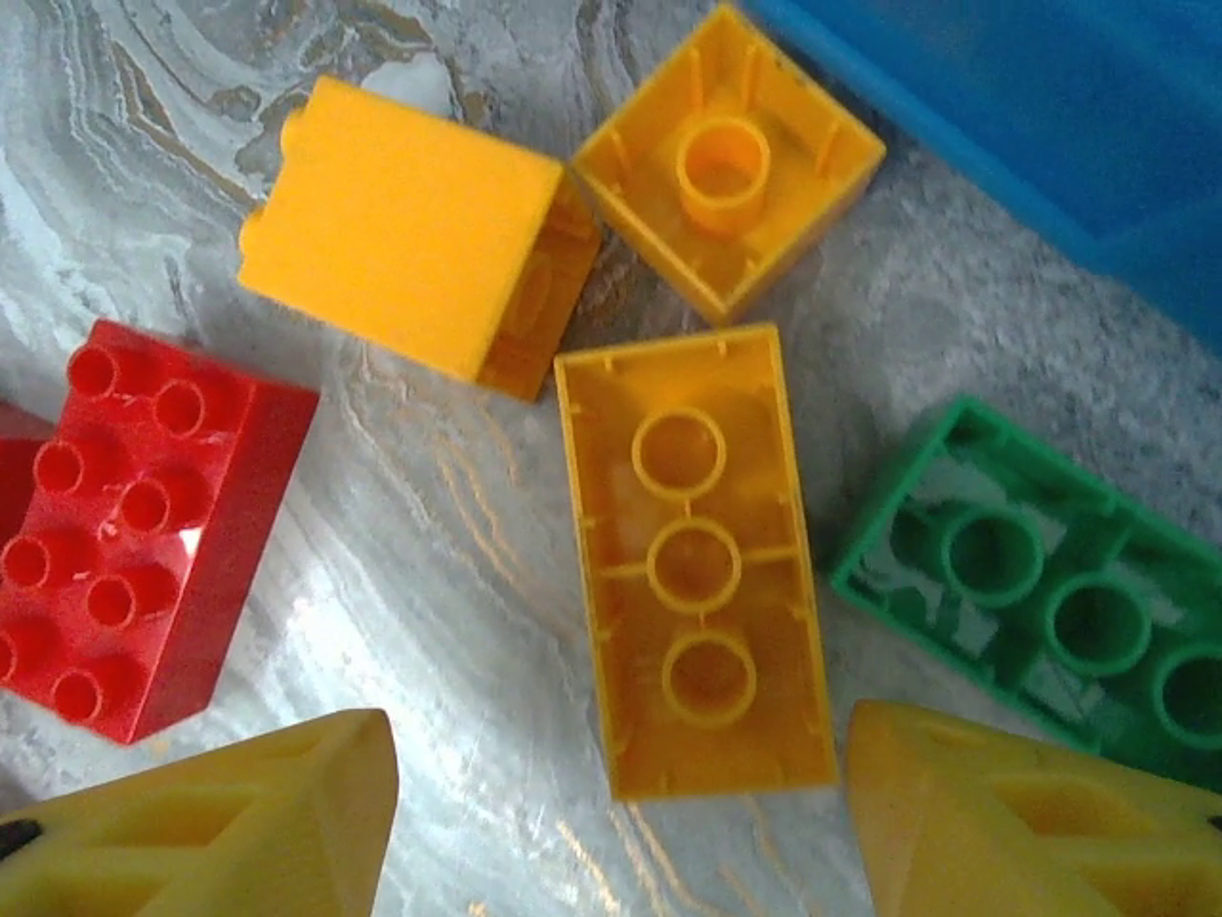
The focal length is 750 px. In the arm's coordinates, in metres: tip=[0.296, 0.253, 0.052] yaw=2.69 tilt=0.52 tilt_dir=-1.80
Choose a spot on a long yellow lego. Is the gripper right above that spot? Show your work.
Long yellow lego: at (697, 554)
Going straight down, the gripper lands at: (632, 712)
Gap right in the picture: about 0.010 m
Gap up in the picture: about 0.021 m
Picture right, in the arm's axes = (cos(yaw), sin(yaw)) = (cos(2.69), sin(2.69)) = (-0.900, 0.436)
Picture up, in the arm's axes = (-sin(yaw), cos(yaw)) = (-0.436, -0.900)
Move = gap right * picture right + gap up * picture up = 0.010 * (-0.900, 0.436) + 0.021 * (-0.436, -0.900) = (-0.018, -0.015) m
New position = tip + move = (0.296, 0.253) + (-0.018, -0.015) = (0.278, 0.238) m
Distance to move = sqrt((-0.018)^2 + (-0.015)^2) = 0.023 m
Lined up (within 0.02 m)? 0.023 >= 0.02, so no
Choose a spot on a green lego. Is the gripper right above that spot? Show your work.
Green lego: at (1049, 593)
Going straight down, the gripper lands at: (632, 712)
Gap right in the picture: about 0.057 m
Gap up in the picture: about 0.016 m
Picture right, in the arm's axes = (cos(yaw), sin(yaw)) = (cos(2.69), sin(2.69)) = (-0.900, 0.436)
Picture up, in the arm's axes = (-sin(yaw), cos(yaw)) = (-0.436, -0.900)
Move = gap right * picture right + gap up * picture up = 0.057 * (-0.900, 0.436) + 0.016 * (-0.436, -0.900) = (-0.058, 0.010) m
New position = tip + move = (0.296, 0.253) + (-0.058, 0.010) = (0.238, 0.263) m
Distance to move = sqrt((-0.058)^2 + 0.010^2) = 0.059 m
Lined up (within 0.02 m)? 0.059 >= 0.02, so no
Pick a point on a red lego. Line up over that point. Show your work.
Red lego: at (134, 524)
Going straight down, the gripper lands at: (632, 712)
Gap right in the picture: about -0.078 m
Gap up in the picture: about 0.028 m
Picture right, in the arm's axes = (cos(yaw), sin(yaw)) = (cos(2.69), sin(2.69)) = (-0.900, 0.436)
Picture up, in the arm's axes = (-sin(yaw), cos(yaw)) = (-0.436, -0.900)
Move = gap right * picture right + gap up * picture up = -0.078 * (-0.900, 0.436) + 0.028 * (-0.436, -0.900) = (0.058, -0.059) m
New position = tip + move = (0.296, 0.253) + (0.058, -0.059) = (0.354, 0.194) m
Distance to move = sqrt(0.058^2 + (-0.059)^2) = 0.083 m
Already lined up (within 0.02 m)? 0.083 >= 0.02, so no
